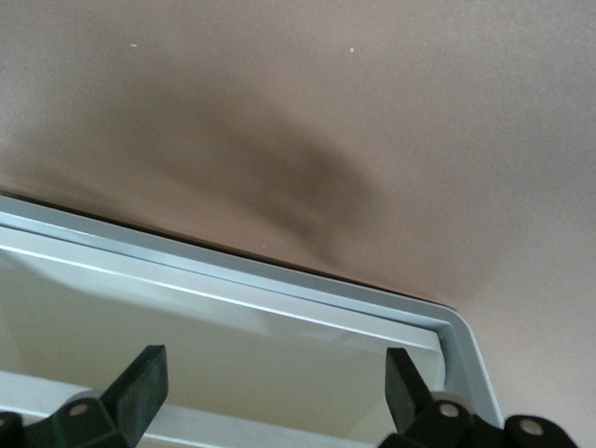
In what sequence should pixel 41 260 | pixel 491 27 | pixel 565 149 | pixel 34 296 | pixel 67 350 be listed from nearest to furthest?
pixel 491 27 → pixel 565 149 → pixel 41 260 → pixel 34 296 → pixel 67 350

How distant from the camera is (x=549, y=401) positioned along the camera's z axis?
26.7 centimetres

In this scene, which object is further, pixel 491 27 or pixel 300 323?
pixel 300 323

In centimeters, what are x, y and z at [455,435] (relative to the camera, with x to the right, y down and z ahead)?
(4.1, 5.4, 9.4)

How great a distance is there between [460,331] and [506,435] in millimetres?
108

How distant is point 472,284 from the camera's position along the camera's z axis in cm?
20.0

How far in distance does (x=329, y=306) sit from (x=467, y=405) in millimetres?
94

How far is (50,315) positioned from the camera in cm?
21.3

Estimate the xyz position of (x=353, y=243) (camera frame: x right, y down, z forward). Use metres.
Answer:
(0.028, 0.010, 0.190)

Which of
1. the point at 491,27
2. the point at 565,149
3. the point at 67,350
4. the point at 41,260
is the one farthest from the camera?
the point at 67,350

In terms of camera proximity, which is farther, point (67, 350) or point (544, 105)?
point (67, 350)

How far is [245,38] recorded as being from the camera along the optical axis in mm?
134

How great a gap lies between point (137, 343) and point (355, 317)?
0.453 ft

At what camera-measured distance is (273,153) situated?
163 millimetres

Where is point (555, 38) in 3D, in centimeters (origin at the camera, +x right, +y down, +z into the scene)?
(8.6, -6.2, 12.3)

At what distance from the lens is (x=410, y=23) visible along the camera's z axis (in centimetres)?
12.5

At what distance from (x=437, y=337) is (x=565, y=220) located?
0.281ft

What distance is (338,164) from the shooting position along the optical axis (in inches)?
6.40

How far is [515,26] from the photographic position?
0.122 meters

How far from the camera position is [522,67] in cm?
12.9

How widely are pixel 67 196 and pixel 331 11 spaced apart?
15.8cm

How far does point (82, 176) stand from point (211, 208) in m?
0.065
